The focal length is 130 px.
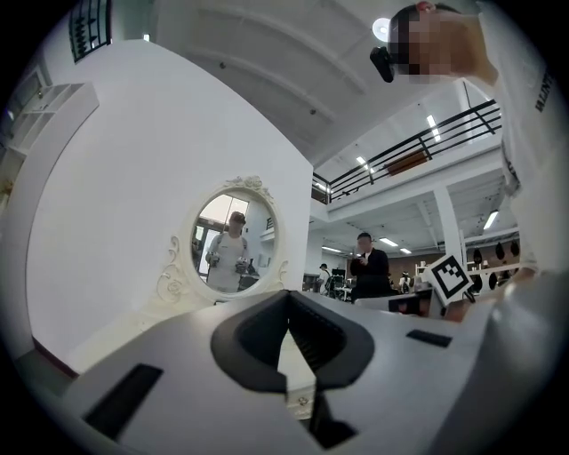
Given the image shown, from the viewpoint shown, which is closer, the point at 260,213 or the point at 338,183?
the point at 260,213

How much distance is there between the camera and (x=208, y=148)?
0.660m

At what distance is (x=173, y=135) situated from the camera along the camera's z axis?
0.560 m

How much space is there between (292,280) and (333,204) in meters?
2.902

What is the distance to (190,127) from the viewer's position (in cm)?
61.6

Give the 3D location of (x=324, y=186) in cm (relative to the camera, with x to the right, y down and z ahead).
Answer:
(112.2, -122.5, 384.4)

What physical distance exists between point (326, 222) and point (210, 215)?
311.9cm

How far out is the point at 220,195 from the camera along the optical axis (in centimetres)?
67.0

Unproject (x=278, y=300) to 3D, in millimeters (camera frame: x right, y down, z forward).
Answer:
(-6, 55, 92)

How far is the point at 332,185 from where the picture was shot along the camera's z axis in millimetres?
3818

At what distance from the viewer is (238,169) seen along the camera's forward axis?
73.9cm

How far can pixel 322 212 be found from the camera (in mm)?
3355

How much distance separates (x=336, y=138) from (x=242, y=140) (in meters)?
4.262

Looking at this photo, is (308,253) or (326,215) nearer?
(326,215)

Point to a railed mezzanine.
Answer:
(449, 125)

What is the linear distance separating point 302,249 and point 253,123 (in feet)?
3.382

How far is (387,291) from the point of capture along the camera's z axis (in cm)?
110.3

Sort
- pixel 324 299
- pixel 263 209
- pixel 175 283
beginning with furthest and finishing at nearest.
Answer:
1. pixel 263 209
2. pixel 175 283
3. pixel 324 299
